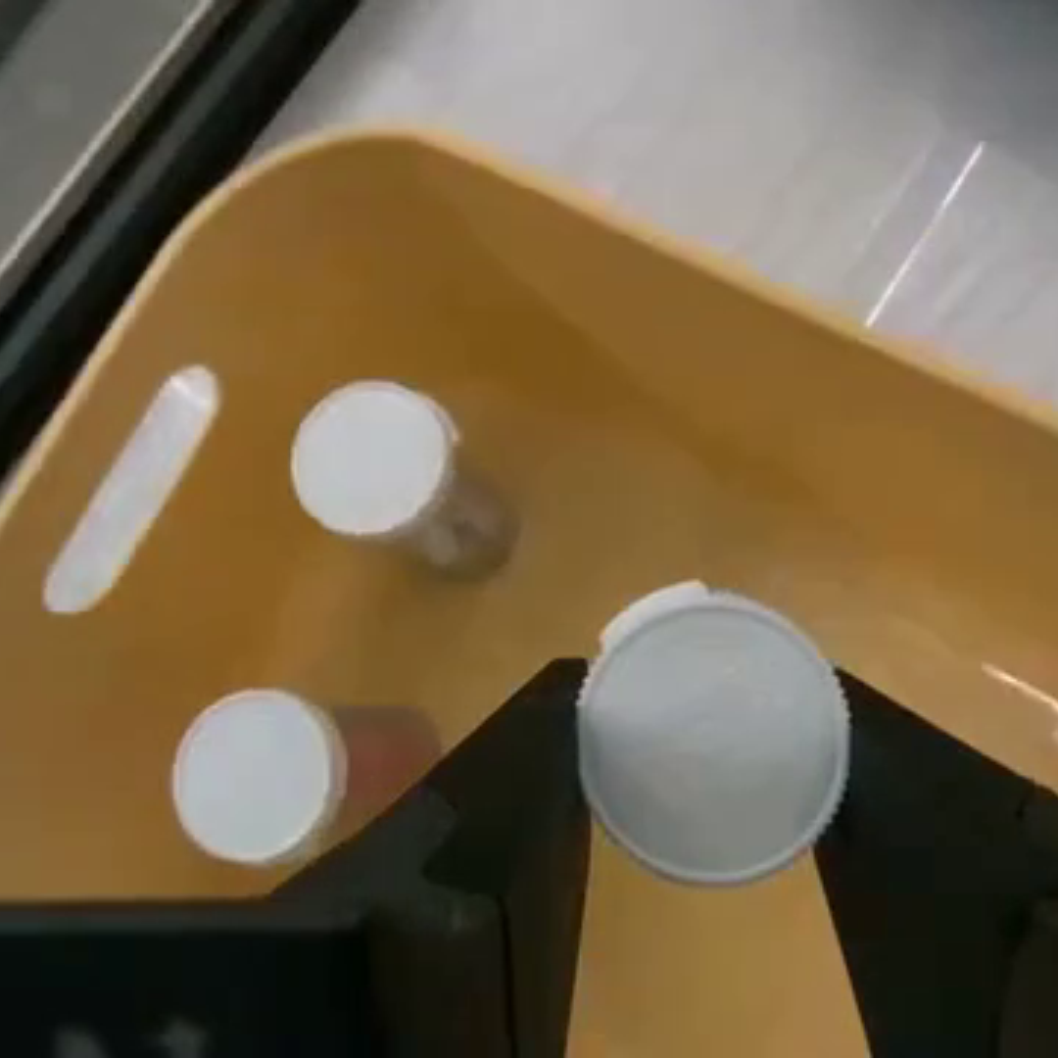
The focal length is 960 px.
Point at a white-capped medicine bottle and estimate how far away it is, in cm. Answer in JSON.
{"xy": [715, 736], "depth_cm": 8.9}
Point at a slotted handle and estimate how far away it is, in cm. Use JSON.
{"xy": [133, 492], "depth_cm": 16.2}
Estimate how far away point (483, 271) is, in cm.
16.9
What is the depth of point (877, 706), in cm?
9.3
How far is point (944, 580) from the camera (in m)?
0.191
